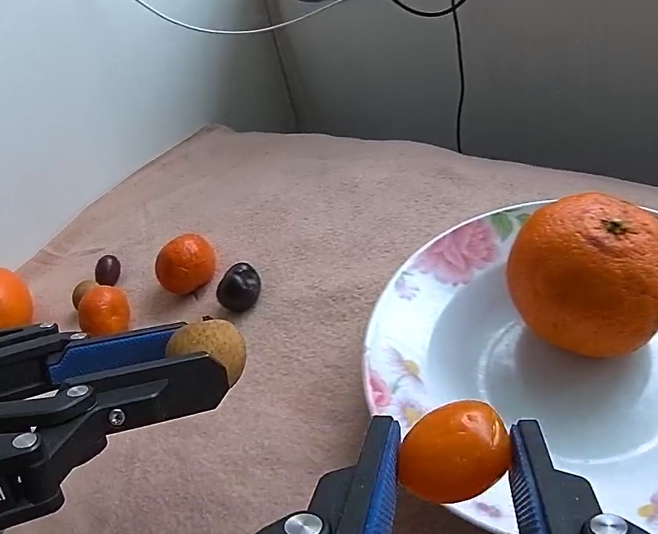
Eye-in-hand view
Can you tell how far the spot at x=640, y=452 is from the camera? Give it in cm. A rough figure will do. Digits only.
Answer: 14
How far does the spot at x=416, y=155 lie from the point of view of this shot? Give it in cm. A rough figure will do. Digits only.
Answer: 37
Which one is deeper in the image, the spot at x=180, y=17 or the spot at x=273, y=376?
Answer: spot at x=180, y=17
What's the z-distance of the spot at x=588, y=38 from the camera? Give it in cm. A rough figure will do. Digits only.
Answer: 35
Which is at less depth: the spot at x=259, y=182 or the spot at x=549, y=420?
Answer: spot at x=549, y=420
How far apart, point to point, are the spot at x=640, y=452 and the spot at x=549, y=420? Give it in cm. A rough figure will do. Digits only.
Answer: 4
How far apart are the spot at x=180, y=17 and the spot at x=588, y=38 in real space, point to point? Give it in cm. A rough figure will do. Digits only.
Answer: 42
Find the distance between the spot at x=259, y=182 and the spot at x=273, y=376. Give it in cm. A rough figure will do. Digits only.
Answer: 21
